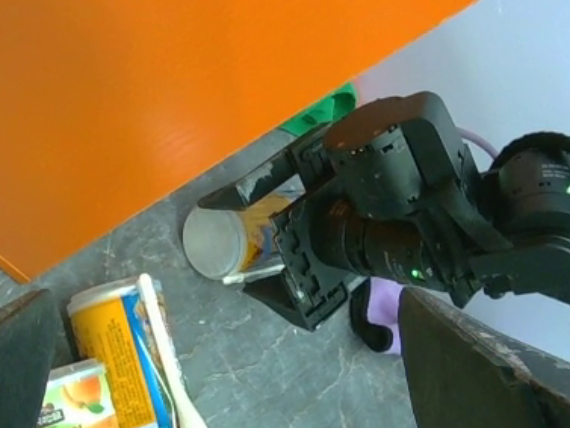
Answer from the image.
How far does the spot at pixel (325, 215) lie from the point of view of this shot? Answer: Its depth is about 42.6 centimetres.
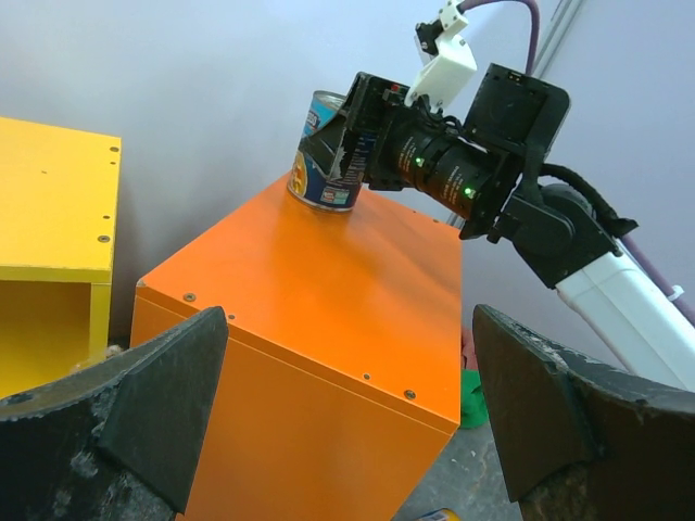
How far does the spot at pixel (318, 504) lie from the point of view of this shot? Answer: Its depth is about 34.6 centimetres.
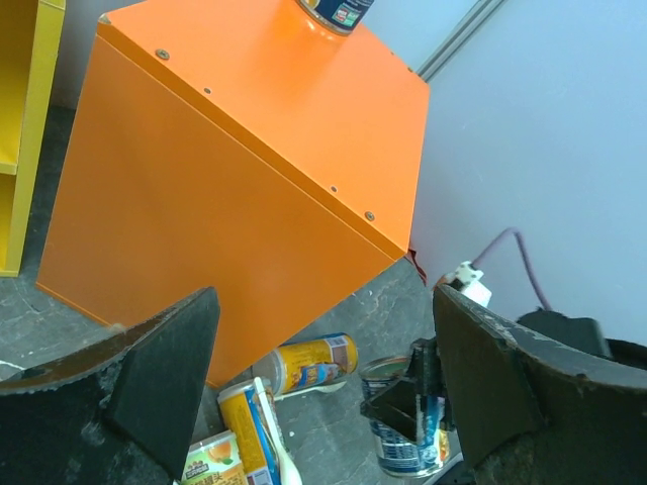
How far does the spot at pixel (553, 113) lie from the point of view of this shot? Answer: Its depth is about 73.7 centimetres.
